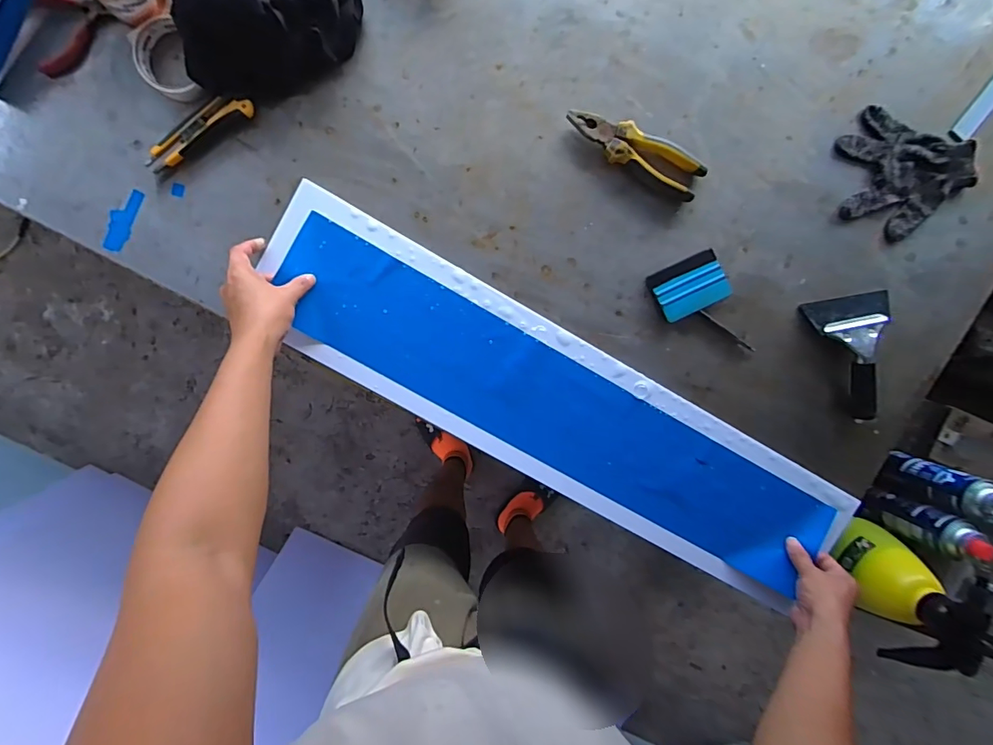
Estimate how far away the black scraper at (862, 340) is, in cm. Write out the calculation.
Edge pixels: (858, 294), (858, 422)
Physical size parallel to the image plane ≈ 17.9 cm
Size in the image = 422 - 294 = 128 px
Focal length ≈ 480 px
Depth = focal length × physical size / size in the image = 480 × 17.9 / 128 = 67.1 cm
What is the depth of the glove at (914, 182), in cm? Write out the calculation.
Edge pixels: (833, 150), (976, 150)
Physical size parallel to the image plane ≈ 19.5 cm
Size in the image = 976 - 833 = 143 px
Depth = focal length × physical size / size in the image = 480 × 19.5 / 143 = 65.5 cm
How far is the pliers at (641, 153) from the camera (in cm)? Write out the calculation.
Edge pixels: (568, 111), (692, 179)
Physical size parallel to the image plane ≈ 18.5 cm
Size in the image = √((692 - 568)² + (179 - 111)²) = 141 px
Depth = focal length × physical size / size in the image = 480 × 18.5 / 141 = 63.0 cm
